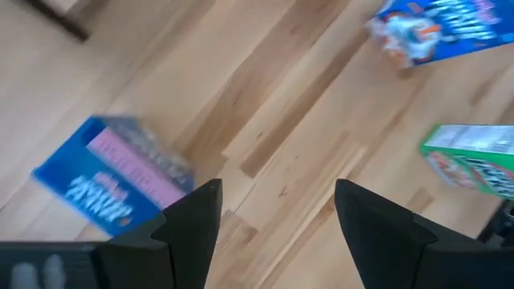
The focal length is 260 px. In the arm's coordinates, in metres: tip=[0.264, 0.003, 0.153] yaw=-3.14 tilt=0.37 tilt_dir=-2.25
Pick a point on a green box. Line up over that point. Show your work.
Green box: pixel (467, 151)
Spot straight below the gripper: (231, 155)
Offset right in the image ~ 0.243 m
Offset up in the image ~ 0.003 m
Image right, in the arm's axes = (cos(yaw), sin(yaw)) = (cos(-3.14), sin(-3.14)) = (-1.000, -0.002)
Image up, in the arm's axes = (-sin(yaw), cos(yaw)) = (0.002, -1.000)
Move = offset right * image right + offset up * image up = 0.243 * (-1.000, -0.002) + 0.003 * (0.002, -1.000) = (-0.243, -0.003) m
New position = tip + move = (0.264, 0.003) + (-0.243, -0.003) = (0.021, 0.000) m
Distance to move = sqrt((-0.243)**2 + (-0.003)**2) = 0.243 m
Lined up already (within 0.02 m)? 0.243 >= 0.02, so no
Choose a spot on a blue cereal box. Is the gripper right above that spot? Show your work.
Blue cereal box: pixel (427, 31)
Spot straight below the gripper: (231, 155)
Offset right in the image ~ 0.177 m
Offset up in the image ~ 0.118 m
Image right, in the arm's axes = (cos(yaw), sin(yaw)) = (cos(-3.14), sin(-3.14)) = (-1.000, -0.002)
Image up, in the arm's axes = (-sin(yaw), cos(yaw)) = (0.002, -1.000)
Move = offset right * image right + offset up * image up = 0.177 * (-1.000, -0.002) + 0.118 * (0.002, -1.000) = (-0.177, -0.118) m
New position = tip + move = (0.264, 0.003) + (-0.177, -0.118) = (0.087, -0.115) m
Distance to move = sqrt((-0.177)**2 + (-0.118)**2) = 0.213 m
Lined up (within 0.02 m)? 0.213 >= 0.02, so no
